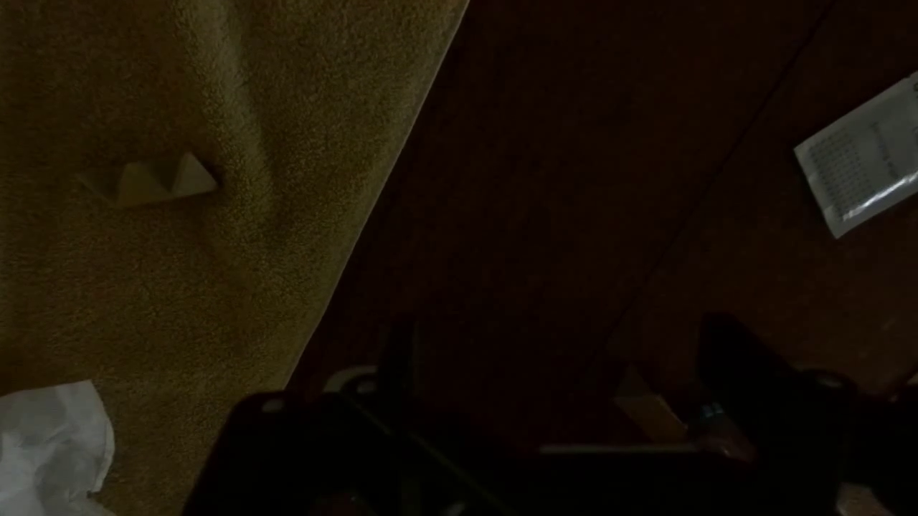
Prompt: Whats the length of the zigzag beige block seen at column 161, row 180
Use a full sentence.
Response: The length of the zigzag beige block seen at column 161, row 180 is about 63mm.

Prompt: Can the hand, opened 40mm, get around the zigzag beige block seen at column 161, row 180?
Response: Yes

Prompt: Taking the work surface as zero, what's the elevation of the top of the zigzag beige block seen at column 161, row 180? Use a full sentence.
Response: Measured up from the work surface, the highest point of the zigzag beige block seen at column 161, row 180 is at 25mm.

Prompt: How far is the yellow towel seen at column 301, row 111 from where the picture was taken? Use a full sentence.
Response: In this image, the depth of the yellow towel seen at column 301, row 111 is roughly 276mm.

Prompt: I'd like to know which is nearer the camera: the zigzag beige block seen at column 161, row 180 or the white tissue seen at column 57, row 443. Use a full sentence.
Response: Comparing the zigzag beige block seen at column 161, row 180 with the white tissue seen at column 57, row 443, the nearer to the camera is the zigzag beige block.

